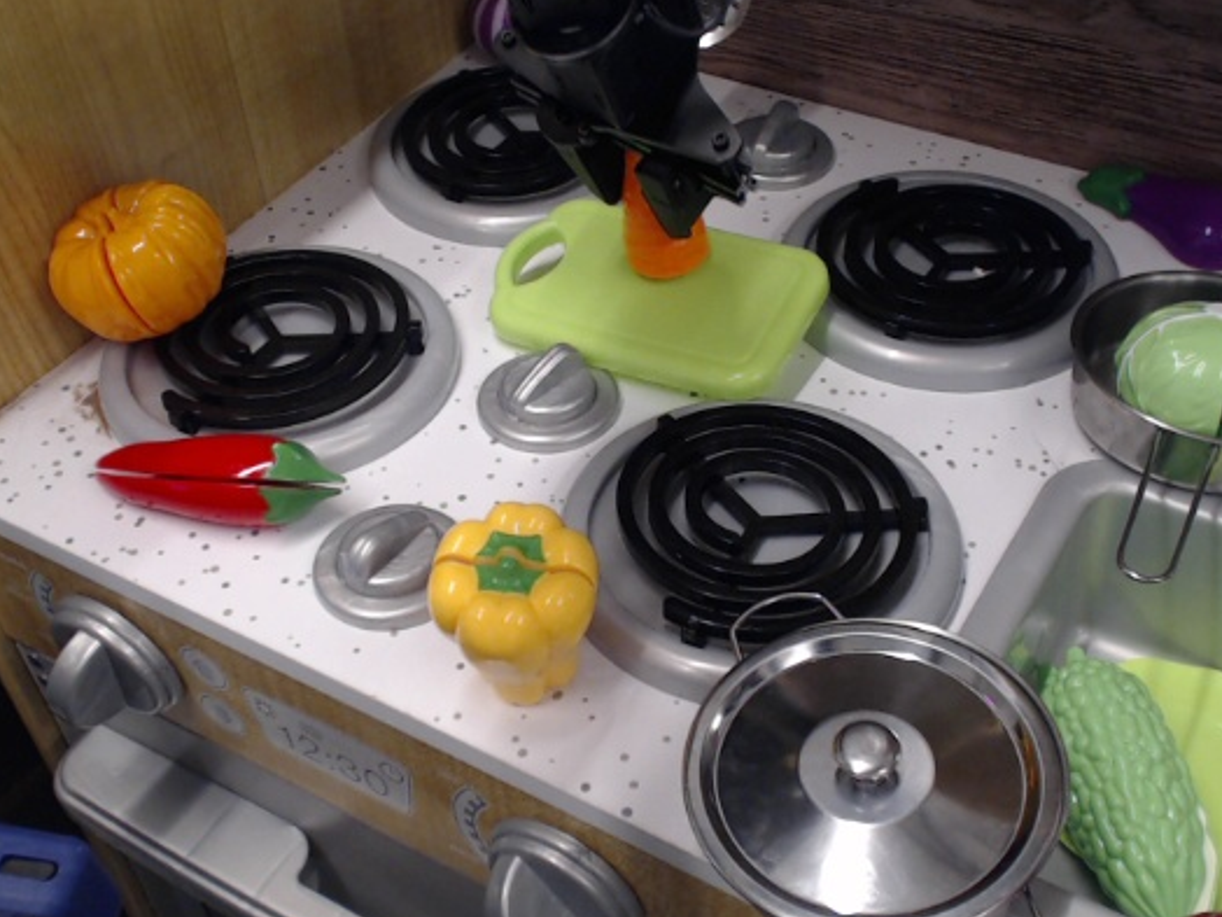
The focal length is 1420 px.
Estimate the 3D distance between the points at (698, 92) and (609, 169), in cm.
7.5
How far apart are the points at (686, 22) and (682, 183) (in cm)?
5.1
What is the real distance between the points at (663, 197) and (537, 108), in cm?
5.6
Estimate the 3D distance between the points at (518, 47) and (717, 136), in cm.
8.4
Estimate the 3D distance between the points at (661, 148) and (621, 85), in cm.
3.0
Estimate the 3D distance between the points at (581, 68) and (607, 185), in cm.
9.2
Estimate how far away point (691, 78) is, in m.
0.46
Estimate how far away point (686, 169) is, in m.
0.47
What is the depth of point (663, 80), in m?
0.46
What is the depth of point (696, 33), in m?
0.47
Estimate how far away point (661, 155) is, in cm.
47.1
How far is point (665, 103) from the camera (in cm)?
46.1
